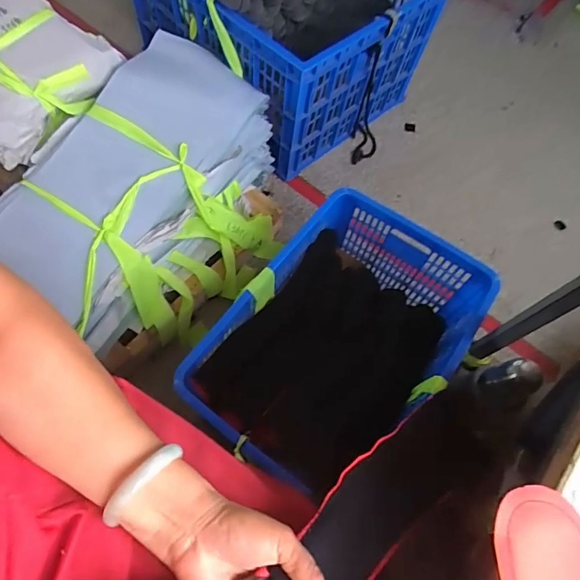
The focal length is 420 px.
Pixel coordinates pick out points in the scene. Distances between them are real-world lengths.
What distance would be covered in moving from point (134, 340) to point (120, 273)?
0.201 metres

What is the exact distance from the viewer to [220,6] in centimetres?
100.8

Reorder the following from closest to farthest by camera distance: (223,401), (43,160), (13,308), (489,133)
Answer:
(13,308) < (223,401) < (43,160) < (489,133)

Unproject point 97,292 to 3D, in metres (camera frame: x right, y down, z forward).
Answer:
(-0.407, 0.005, 0.867)

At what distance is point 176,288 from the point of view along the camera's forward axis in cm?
102.3

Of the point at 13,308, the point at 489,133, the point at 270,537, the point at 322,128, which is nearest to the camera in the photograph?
the point at 13,308

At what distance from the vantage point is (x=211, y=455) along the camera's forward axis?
0.411 meters

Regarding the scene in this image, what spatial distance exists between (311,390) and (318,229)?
40.3 centimetres

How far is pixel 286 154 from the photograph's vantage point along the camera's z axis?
124.2 centimetres

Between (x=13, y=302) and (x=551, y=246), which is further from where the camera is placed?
(x=551, y=246)

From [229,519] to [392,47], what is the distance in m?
1.302

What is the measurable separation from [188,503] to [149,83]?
3.612 feet

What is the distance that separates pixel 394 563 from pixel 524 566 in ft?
1.670

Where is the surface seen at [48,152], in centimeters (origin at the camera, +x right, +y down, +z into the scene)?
(-59.3, -33.8, 100.1)

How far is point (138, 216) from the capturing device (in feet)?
3.083

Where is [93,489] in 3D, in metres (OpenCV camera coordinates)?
(-0.147, 0.149, 0.308)

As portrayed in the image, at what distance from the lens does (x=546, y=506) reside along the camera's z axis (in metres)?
0.315

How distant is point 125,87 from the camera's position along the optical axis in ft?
3.574

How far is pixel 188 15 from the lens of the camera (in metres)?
1.128

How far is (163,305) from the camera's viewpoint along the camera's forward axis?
99.8 centimetres

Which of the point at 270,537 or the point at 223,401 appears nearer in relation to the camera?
the point at 270,537

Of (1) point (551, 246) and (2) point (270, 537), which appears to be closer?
(2) point (270, 537)

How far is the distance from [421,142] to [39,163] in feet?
3.892
